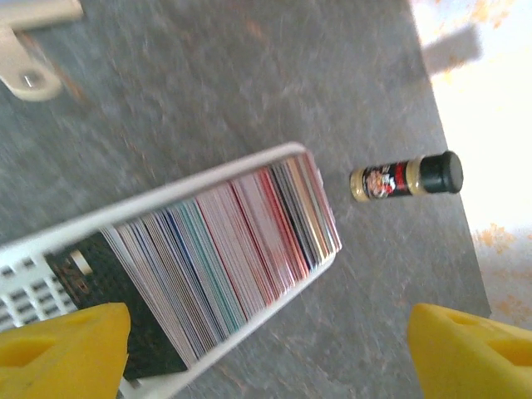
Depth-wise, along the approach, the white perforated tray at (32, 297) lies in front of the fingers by 6 centimetres.
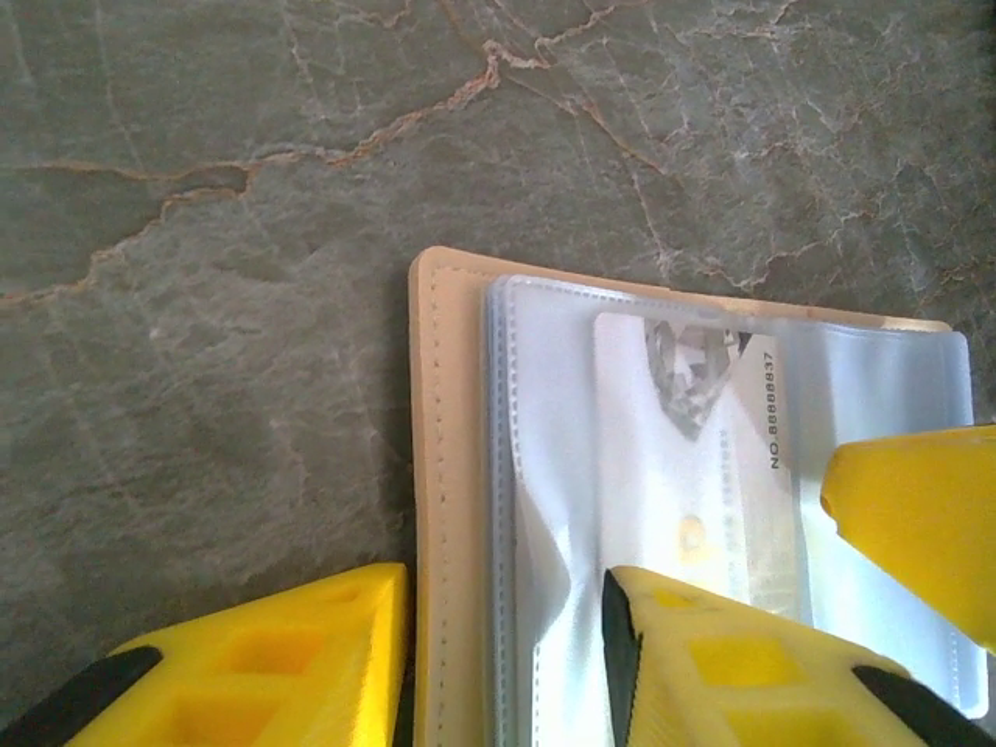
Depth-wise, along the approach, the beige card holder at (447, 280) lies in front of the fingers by 3 centimetres.
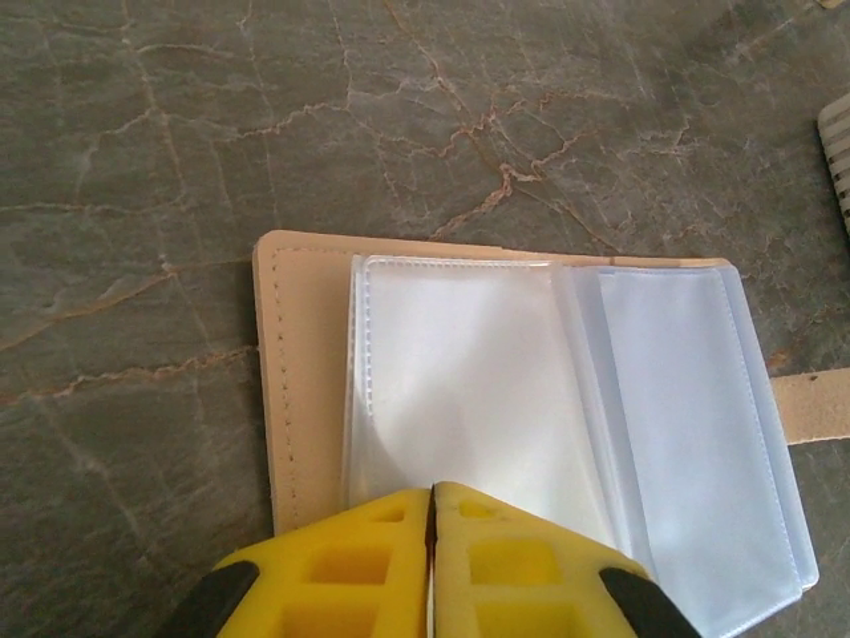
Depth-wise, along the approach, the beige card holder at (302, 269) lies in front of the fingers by 3 centimetres.
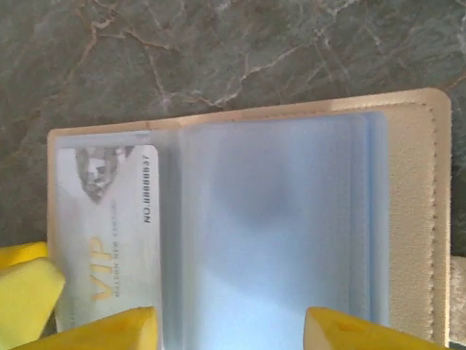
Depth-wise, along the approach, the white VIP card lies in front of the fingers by 5 centimetres.
